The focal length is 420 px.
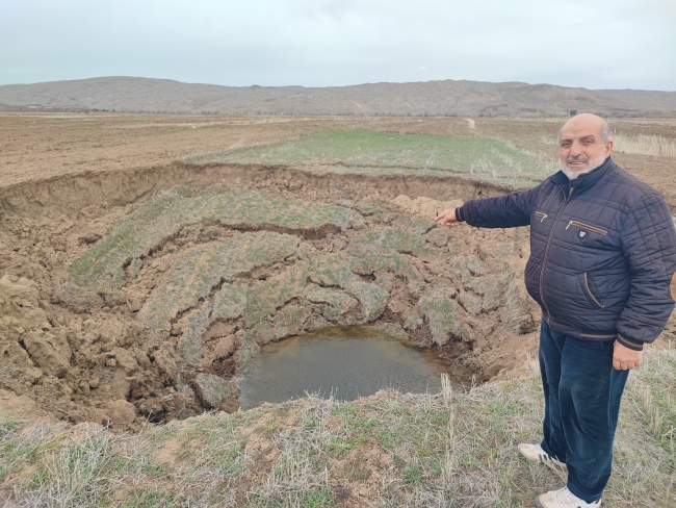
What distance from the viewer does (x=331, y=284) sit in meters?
8.60

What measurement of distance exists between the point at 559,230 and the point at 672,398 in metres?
2.59

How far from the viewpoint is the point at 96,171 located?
366 inches

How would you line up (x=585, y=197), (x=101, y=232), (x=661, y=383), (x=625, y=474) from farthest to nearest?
(x=101, y=232), (x=661, y=383), (x=625, y=474), (x=585, y=197)

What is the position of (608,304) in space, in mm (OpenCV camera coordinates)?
(1383, 258, 2145)

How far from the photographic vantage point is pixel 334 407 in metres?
3.53

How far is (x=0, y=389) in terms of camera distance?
12.7 feet

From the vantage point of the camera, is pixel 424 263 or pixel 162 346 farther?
pixel 424 263

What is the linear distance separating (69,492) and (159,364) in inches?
135

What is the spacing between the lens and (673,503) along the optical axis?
2.68 m

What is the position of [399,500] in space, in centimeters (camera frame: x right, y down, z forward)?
(40, 158, 270)

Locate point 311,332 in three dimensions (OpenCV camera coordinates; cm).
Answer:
(-50, 149, 797)

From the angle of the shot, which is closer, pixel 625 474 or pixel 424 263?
pixel 625 474

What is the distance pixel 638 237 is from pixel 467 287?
638 cm

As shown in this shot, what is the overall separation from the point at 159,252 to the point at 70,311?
232 cm

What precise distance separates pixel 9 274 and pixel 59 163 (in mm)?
5039

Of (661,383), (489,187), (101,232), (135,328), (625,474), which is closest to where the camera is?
(625,474)

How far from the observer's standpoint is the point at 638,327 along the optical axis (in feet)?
6.69

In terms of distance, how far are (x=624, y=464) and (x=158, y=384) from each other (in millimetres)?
5279

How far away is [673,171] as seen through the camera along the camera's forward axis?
42.5 feet

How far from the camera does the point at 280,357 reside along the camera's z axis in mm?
7258

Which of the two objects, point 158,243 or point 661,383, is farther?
point 158,243

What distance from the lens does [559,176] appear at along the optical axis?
2447 mm
